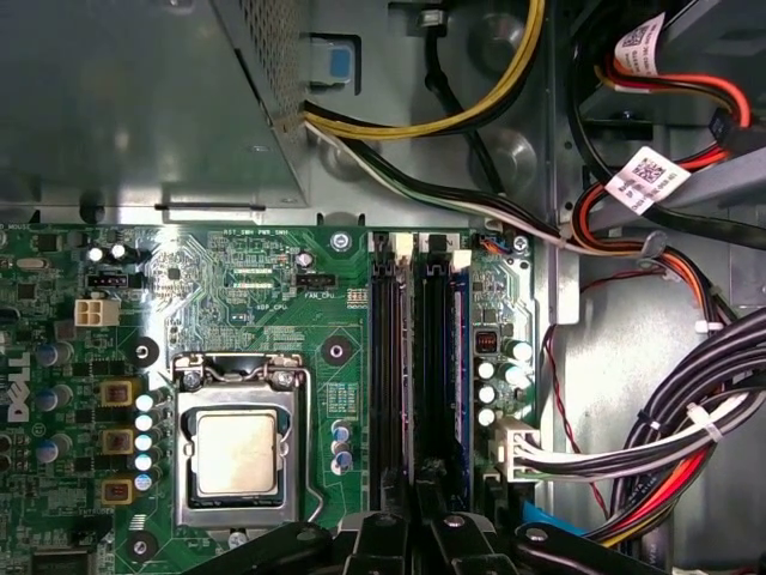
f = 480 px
Do you think the silver square processor socket at (235, 442) is too wide for the gripper fingers if they open to 1.7 inches? nope
As the camera sees it, how much left or right, up or down, and forward or back does the silver square processor socket at (235, 442) need to travel to get to the motherboard at (211, 386)? Report lengths in inches. left: 0.4 inches, then up: 0.8 inches, then forward: 0.0 inches
